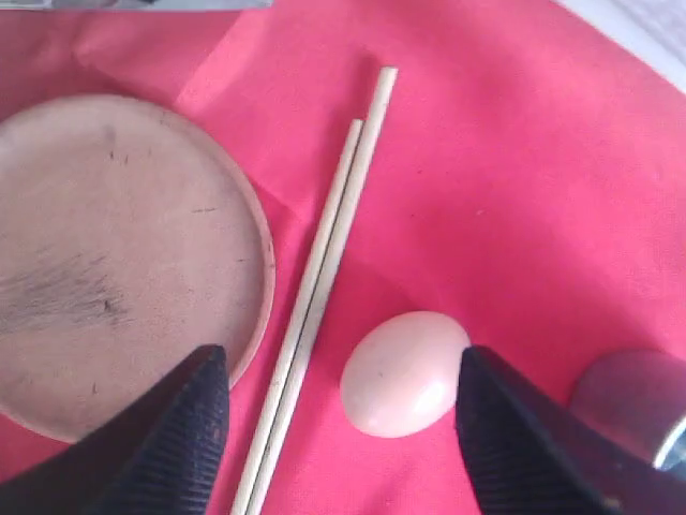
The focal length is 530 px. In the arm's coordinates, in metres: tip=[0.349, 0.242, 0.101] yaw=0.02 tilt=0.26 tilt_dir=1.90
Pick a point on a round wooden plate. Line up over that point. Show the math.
Round wooden plate: pixel (136, 254)
Where the gripper would land: (360, 285)
Gap right in the picture ≈ -0.098 m
Gap up in the picture ≈ 0.012 m
Picture right, in the arm's axes = (cos(yaw), sin(yaw)) = (cos(0.02), sin(0.02)) = (1.000, 0.020)
Picture up, in the arm's axes = (-sin(yaw), cos(yaw)) = (-0.020, 1.000)
Move = gap right × picture right + gap up × picture up = -0.098 × (1.000, 0.020) + 0.012 × (-0.020, 1.000) = (-0.098, 0.010) m
New position = tip + move = (0.349, 0.242) + (-0.098, 0.010) = (0.251, 0.252) m
Length of the move = √((-0.098)² + 0.010²) = 0.099 m
Lined up before the move (within 0.02 m)? 0.099 ≥ 0.02, so no
